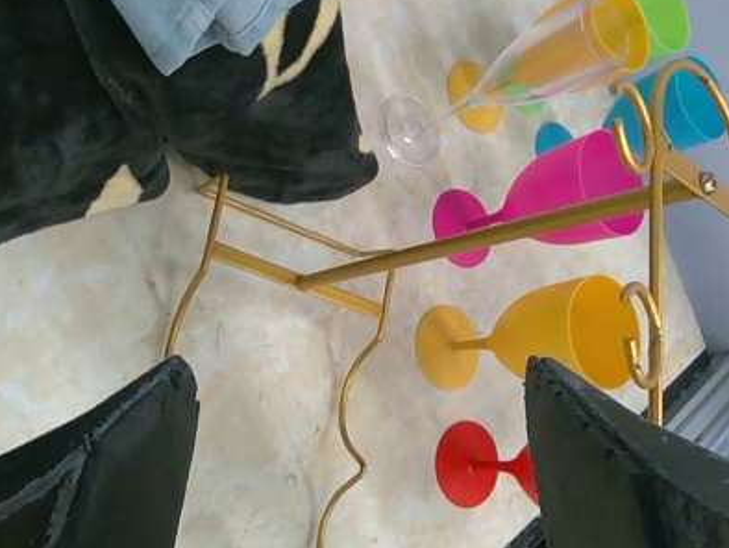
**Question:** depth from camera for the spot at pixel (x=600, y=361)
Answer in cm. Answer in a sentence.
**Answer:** The distance from the camera to the spot at pixel (x=600, y=361) is 53.2 centimeters.

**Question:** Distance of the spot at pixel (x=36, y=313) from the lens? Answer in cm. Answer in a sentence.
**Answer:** The spot at pixel (x=36, y=313) has a depth from the camera of 44.4 centimeters.

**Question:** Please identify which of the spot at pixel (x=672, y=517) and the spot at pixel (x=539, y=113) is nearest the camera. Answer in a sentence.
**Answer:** Looking at the spot at pixel (x=672, y=517) and the spot at pixel (x=539, y=113), what sits nearer the lens is the spot at pixel (x=672, y=517).

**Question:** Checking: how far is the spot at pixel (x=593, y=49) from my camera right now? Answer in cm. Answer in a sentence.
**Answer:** Along the camera's viewing axis, the spot at pixel (x=593, y=49) is 48.9 centimeters out.

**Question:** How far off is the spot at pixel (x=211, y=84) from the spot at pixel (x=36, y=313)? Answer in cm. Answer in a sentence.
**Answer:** The direct distance between the spot at pixel (x=36, y=313) and the spot at pixel (x=211, y=84) works out to 18.1 centimeters.

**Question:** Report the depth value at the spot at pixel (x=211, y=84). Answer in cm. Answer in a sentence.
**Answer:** From the viewpoint of this photo, the spot at pixel (x=211, y=84) is 40.2 centimeters away.

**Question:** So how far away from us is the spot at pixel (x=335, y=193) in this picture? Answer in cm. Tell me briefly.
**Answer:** The depth of the spot at pixel (x=335, y=193) is 57.6 centimeters.

